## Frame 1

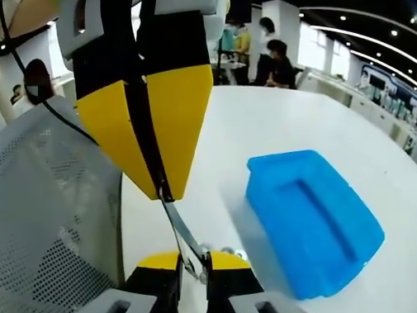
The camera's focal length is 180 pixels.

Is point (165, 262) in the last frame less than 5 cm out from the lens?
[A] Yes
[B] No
B
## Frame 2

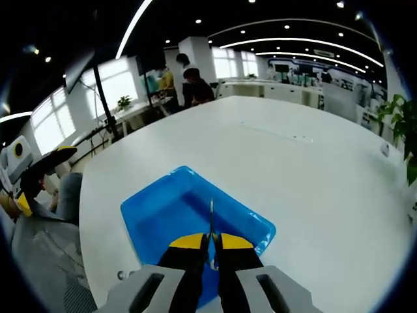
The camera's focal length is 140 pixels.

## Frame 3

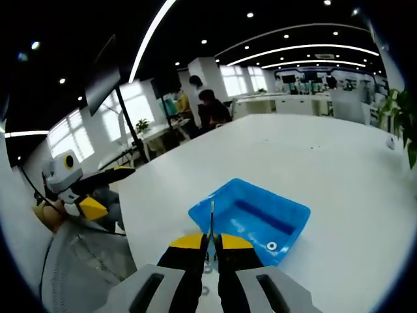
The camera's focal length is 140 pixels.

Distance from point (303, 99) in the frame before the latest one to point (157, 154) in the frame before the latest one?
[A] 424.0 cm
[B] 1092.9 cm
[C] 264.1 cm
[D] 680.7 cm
C
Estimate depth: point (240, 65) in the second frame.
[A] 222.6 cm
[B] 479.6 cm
B
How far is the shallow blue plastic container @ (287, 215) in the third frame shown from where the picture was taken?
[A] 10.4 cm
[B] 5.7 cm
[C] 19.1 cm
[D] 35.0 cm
C
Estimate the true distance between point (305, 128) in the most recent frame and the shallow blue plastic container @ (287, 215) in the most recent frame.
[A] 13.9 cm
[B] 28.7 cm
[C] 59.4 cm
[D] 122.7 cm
C
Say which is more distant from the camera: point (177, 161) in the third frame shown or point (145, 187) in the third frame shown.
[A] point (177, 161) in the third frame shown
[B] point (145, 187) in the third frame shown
A
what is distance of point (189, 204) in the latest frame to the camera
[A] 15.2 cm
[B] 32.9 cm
B
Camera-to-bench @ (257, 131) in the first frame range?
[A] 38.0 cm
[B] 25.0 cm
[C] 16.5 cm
A
